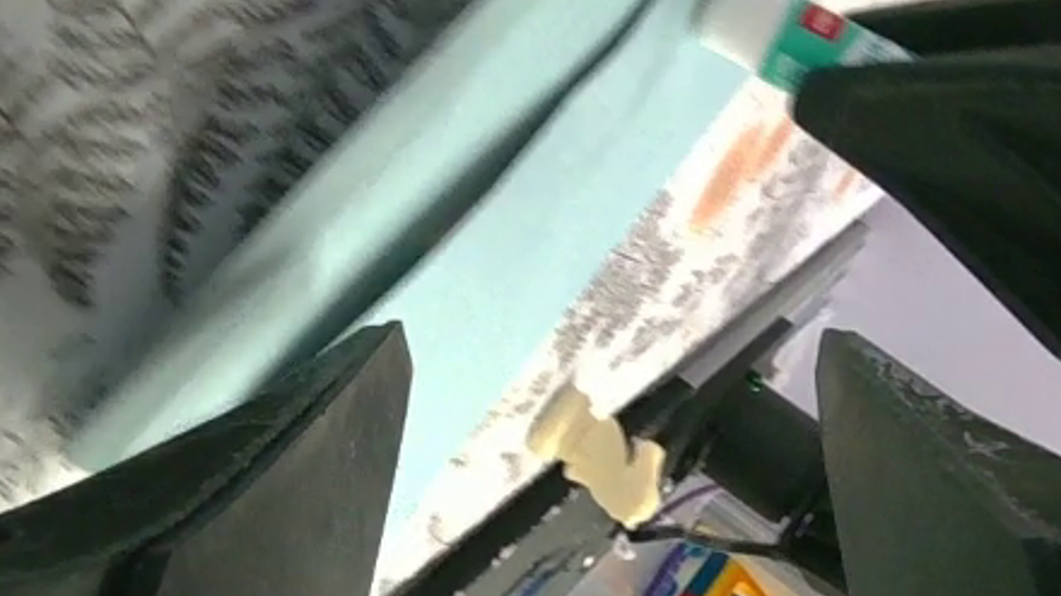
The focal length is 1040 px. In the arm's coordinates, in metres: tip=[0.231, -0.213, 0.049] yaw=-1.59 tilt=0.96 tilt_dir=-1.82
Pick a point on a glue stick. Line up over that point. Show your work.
Glue stick: at (777, 34)
Spot straight below the gripper: (404, 212)
Offset right in the picture ≈ 0.086 m
Offset up in the picture ≈ -0.028 m (measured parallel to the ground, though from here the point appears above the landing spot)
Picture right, in the arm's axes = (cos(yaw), sin(yaw)) = (cos(-1.59), sin(-1.59)) = (-0.019, -1.000)
Picture up, in the arm's axes = (-sin(yaw), cos(yaw)) = (1.000, -0.019)
Move = offset right · picture right + offset up · picture up = 0.086 · (-0.019, -1.000) + (-0.028) · (1.000, -0.019) = (-0.030, -0.085) m
New position = tip + move = (0.231, -0.213) + (-0.030, -0.085) = (0.201, -0.298) m
Length of the move = √((-0.030)² + (-0.085)²) = 0.090 m
Lined up to begin with (within 0.02 m)? 0.090 ≥ 0.02, so no
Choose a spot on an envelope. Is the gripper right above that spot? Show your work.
Envelope: at (608, 90)
Spot straight below the gripper: (404, 212)
Offset right in the picture ≈ 0.051 m
Offset up in the picture ≈ -0.025 m (measured parallel to the ground, though from here the point appears above the landing spot)
Picture right, in the arm's axes = (cos(yaw), sin(yaw)) = (cos(-1.59), sin(-1.59)) = (-0.019, -1.000)
Picture up, in the arm's axes = (-sin(yaw), cos(yaw)) = (1.000, -0.019)
Move = offset right · picture right + offset up · picture up = 0.051 · (-0.019, -1.000) + (-0.025) · (1.000, -0.019) = (-0.026, -0.051) m
New position = tip + move = (0.231, -0.213) + (-0.026, -0.051) = (0.205, -0.264) m
Length of the move = √((-0.026)² + (-0.051)²) = 0.057 m
Lined up (within 0.02 m)? 0.057 ≥ 0.02, so no
